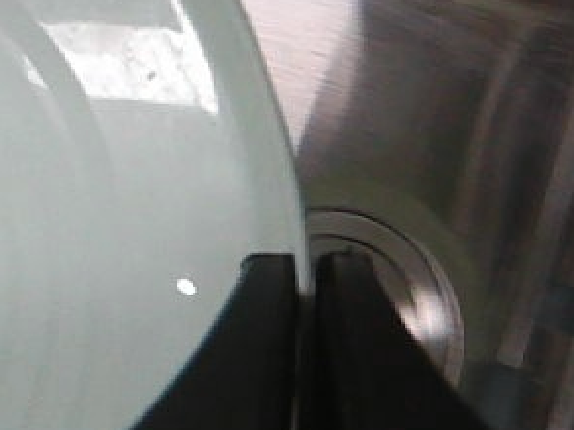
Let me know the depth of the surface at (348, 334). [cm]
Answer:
9.8 cm.
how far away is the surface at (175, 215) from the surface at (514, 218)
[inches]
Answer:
11.1 in.
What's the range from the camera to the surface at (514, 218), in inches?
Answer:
16.2 in.
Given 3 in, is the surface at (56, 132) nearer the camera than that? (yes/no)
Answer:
No.
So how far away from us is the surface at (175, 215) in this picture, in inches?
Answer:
5.9 in.
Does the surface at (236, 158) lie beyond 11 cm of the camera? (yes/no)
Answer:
Yes.
